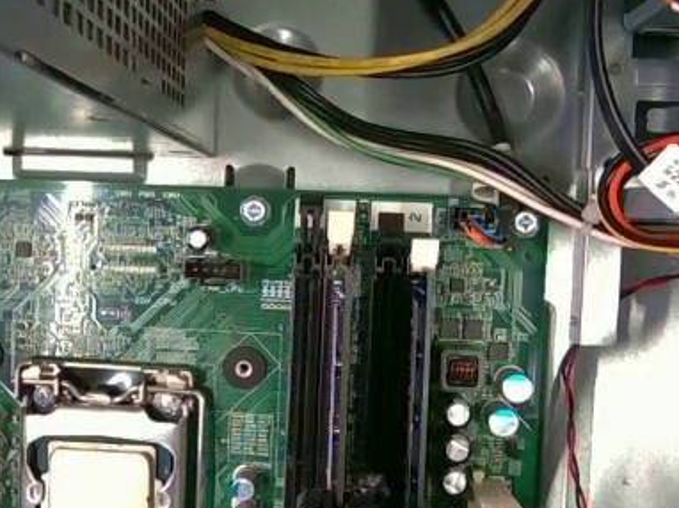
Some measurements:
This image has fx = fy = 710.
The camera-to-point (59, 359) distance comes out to 19.2 centimeters.
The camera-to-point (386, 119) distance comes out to 20.1 centimeters.
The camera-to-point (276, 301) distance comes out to 19.3 centimeters.
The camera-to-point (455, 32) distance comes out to 19.8 centimeters.
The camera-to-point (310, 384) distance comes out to 18.5 centimeters.
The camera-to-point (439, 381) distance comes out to 18.7 centimeters.
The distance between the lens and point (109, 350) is 19.4 centimeters.
